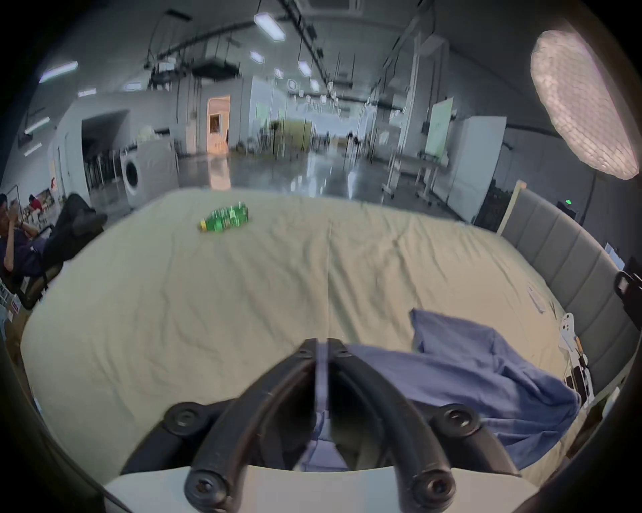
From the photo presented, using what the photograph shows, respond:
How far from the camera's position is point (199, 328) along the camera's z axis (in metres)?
0.256

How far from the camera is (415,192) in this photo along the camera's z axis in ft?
11.088

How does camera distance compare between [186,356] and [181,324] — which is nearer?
[186,356]

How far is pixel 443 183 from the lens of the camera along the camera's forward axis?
3.083m

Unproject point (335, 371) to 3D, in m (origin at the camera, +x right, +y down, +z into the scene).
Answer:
(0.006, 0.053, 0.078)

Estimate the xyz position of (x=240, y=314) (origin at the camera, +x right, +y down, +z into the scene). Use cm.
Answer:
(-13.6, 9.7, 29.5)

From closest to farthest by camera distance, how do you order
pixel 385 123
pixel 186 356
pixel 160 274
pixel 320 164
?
1. pixel 186 356
2. pixel 160 274
3. pixel 320 164
4. pixel 385 123

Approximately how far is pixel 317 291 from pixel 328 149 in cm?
666.3

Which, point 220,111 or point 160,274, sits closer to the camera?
point 160,274

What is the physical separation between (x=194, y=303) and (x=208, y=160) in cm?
583.5

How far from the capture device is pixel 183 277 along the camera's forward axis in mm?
338

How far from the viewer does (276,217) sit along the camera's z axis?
62.2 cm

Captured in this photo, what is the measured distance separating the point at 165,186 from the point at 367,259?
2.535 metres

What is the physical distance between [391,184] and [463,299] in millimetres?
3405

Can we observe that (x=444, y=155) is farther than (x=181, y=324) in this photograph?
Yes

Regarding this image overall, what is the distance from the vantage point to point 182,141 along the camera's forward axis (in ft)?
15.025

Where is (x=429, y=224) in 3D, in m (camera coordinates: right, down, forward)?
(0.485, -0.148, 0.755)

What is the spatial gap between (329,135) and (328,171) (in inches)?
113.76

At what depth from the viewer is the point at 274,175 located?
315.4cm

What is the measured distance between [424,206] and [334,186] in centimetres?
147.8

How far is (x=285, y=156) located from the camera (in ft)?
15.834

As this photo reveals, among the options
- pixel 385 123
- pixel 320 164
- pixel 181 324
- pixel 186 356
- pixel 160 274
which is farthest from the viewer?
pixel 385 123

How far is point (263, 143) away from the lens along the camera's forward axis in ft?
17.131
